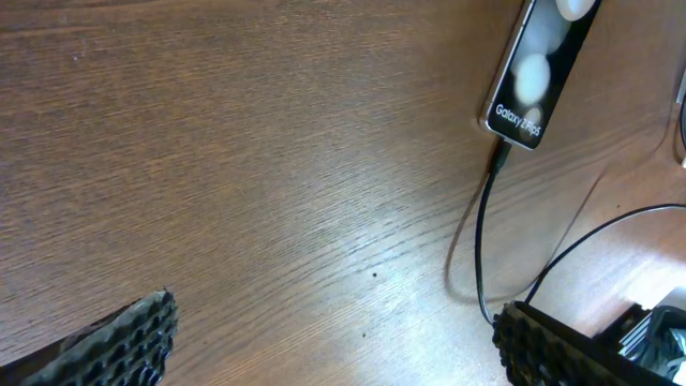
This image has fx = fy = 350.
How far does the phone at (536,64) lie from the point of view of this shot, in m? About 0.240 metres from the camera.
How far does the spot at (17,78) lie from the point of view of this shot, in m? About 0.119 metres from the camera.
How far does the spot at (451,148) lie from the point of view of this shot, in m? About 0.234 metres from the camera.
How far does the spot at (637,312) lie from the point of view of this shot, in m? About 0.555 metres from the camera.
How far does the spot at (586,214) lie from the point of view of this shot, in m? About 0.368 metres from the camera.
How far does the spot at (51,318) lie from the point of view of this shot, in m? About 0.146 metres from the camera.
